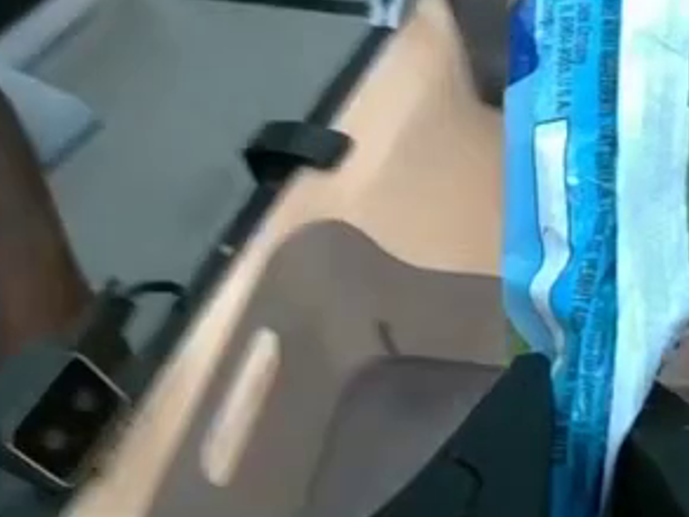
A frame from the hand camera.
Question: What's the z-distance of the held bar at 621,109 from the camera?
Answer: The depth is 7.7 centimeters.

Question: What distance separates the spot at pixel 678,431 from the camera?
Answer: Around 7.4 centimeters.

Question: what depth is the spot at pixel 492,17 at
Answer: The camera is 40.4 centimeters from the spot at pixel 492,17.

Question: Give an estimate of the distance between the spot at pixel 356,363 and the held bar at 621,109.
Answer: 28.3 centimeters

